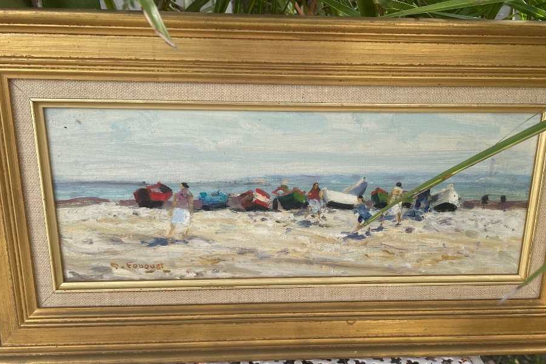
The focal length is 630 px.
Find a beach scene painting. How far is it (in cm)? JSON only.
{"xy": [285, 191], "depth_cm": 39.9}
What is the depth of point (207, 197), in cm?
39.7
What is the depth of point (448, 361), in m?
0.440
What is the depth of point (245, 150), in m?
0.388
